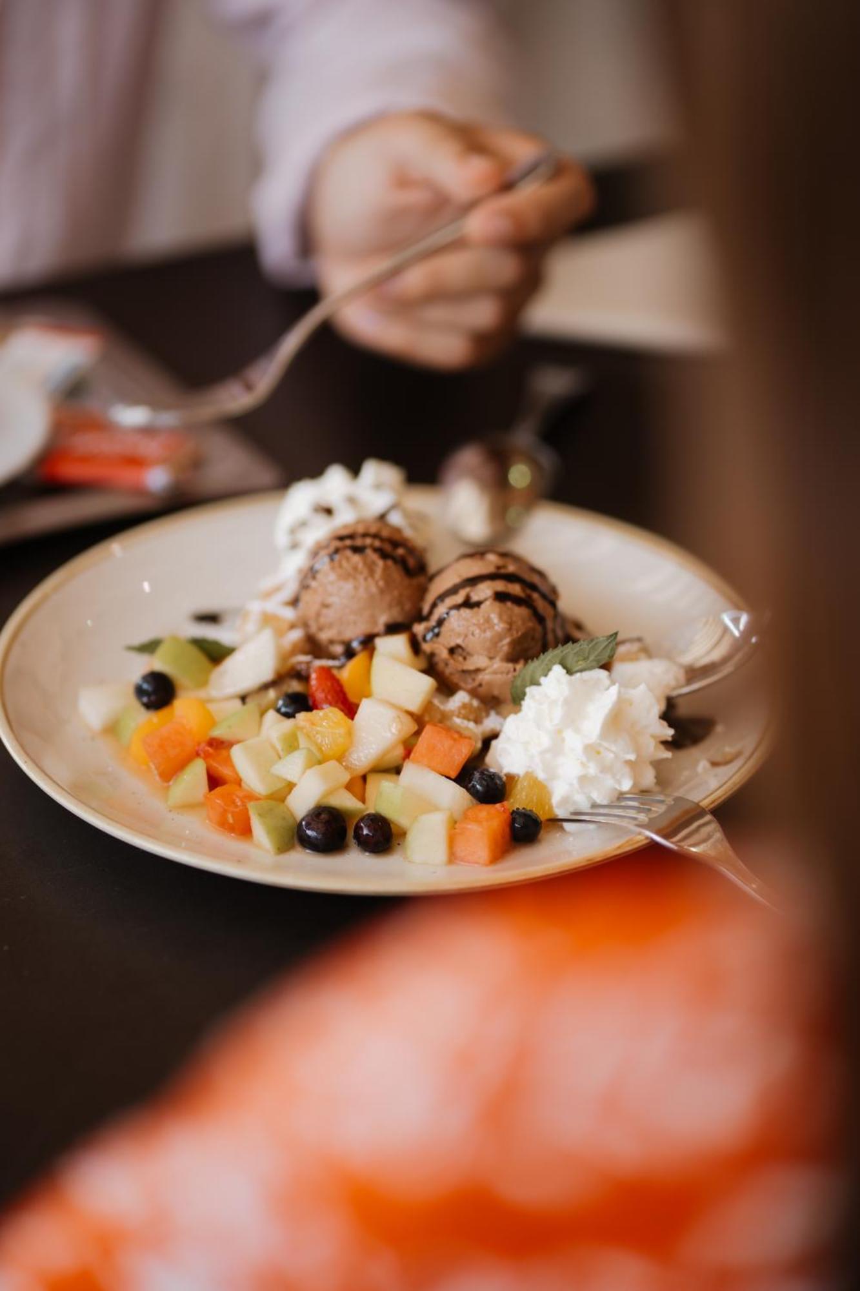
The photo places the chocolate ice cream scoop at pixel (488, 621) at a depth of 627 millimetres.
From where the picture was taken, the mint leaf sprig at pixel (567, 661) is about 604 millimetres away.
The scene depth at the metal spoon at pixel (508, 463) is 793 millimetres.
Comparing how far point (399, 84) and point (630, 709) are from the camera, the farther is point (399, 84).
Of the two, point (132, 424) and point (28, 1104), the one nearest the camera is point (28, 1104).
The actual distance between point (132, 424) and the mint leaf sprig at pixel (567, 661) is close to 303 millimetres.
